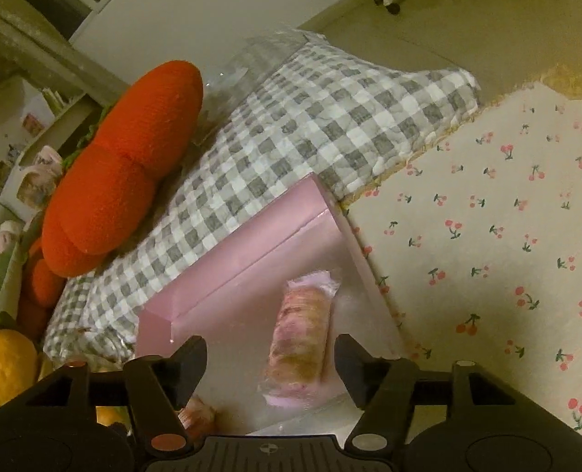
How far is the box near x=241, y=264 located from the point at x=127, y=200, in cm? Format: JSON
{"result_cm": 14.9}
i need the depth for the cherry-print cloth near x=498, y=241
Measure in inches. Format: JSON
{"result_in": 8.0}
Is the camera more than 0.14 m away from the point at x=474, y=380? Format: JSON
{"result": false}
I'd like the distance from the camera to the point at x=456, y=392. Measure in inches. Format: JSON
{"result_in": 2.7}
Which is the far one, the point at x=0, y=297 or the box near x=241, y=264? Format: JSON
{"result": "point at x=0, y=297"}
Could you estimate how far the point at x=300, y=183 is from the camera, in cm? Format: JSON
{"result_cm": 30.7}
